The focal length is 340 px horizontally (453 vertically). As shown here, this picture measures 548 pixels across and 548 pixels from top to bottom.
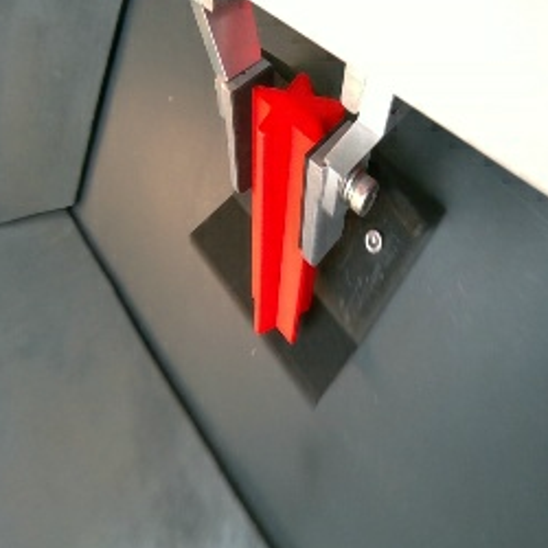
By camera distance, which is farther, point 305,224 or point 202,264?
point 202,264

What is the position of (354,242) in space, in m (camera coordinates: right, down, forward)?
(0.048, -0.014, 0.208)

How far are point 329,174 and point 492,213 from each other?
119 mm

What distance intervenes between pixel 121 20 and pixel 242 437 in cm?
29.5

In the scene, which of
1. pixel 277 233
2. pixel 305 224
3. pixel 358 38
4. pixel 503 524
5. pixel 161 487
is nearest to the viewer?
pixel 358 38

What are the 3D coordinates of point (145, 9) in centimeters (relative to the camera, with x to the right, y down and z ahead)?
(-10.9, -16.8, 28.4)

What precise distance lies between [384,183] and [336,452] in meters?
0.15

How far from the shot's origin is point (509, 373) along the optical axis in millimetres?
180

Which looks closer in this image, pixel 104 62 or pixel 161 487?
pixel 161 487

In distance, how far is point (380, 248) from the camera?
0.652 feet

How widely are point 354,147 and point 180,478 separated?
26.1cm

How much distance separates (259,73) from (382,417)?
0.560ft

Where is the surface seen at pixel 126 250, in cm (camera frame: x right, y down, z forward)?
(-14.6, -1.7, 33.5)

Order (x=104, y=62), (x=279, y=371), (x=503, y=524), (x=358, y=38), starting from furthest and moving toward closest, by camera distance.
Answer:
1. (x=104, y=62)
2. (x=279, y=371)
3. (x=503, y=524)
4. (x=358, y=38)

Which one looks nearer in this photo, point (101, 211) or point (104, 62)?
point (104, 62)

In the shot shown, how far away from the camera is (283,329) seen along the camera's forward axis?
208 millimetres

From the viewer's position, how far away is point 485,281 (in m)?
0.18

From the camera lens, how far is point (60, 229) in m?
0.37

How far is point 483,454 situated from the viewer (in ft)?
0.62

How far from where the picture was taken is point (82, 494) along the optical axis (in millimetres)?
281

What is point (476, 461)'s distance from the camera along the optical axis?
0.19 meters

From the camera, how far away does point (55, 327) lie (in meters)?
0.33

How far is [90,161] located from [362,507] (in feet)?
1.13
